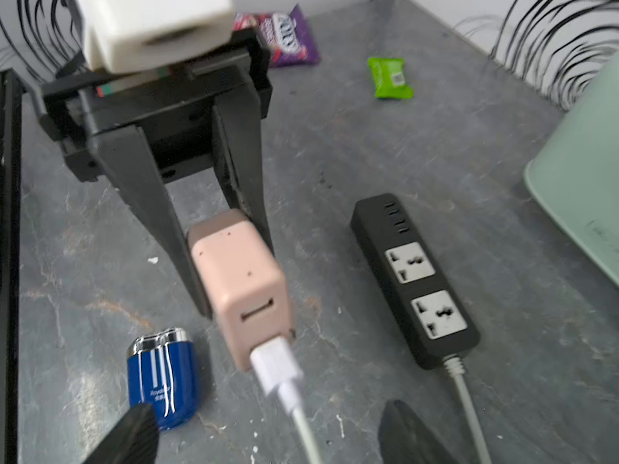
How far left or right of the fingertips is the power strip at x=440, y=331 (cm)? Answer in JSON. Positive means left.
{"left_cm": -14.0}
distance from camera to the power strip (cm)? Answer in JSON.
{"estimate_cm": 30.1}
